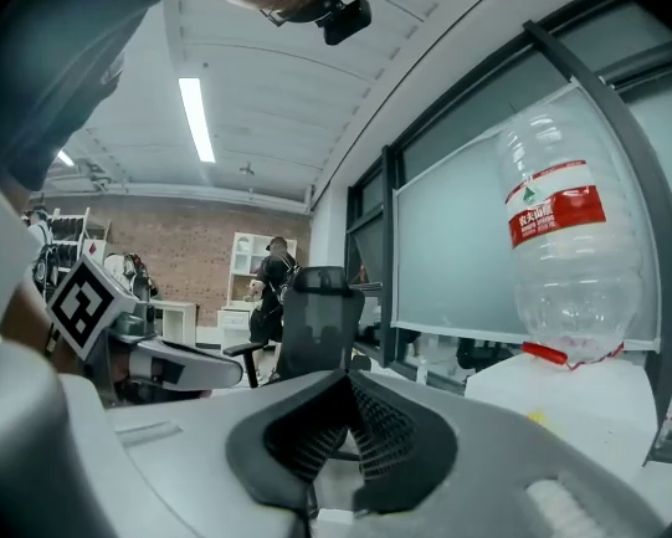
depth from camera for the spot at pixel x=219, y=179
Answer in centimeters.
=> 264.2
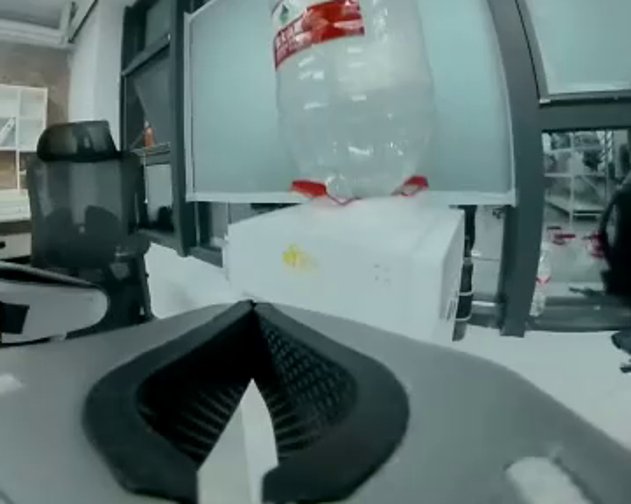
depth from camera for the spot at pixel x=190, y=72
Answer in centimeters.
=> 123.5
